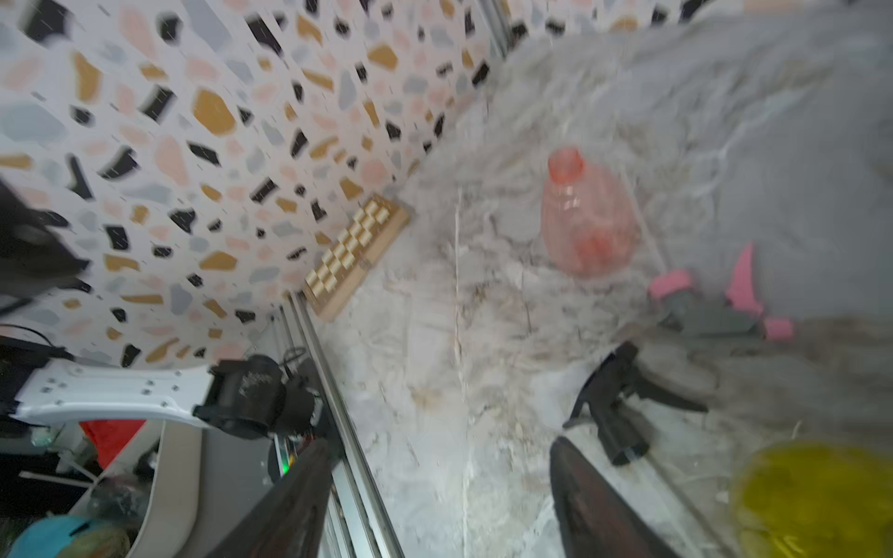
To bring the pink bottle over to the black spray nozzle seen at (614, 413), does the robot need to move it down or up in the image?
down
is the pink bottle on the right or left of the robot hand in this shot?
right
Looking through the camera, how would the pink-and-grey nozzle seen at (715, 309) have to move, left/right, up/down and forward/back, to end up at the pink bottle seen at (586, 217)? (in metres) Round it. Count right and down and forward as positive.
[-0.09, -0.08, 0.03]
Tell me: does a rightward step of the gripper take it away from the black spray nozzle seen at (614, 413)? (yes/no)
No
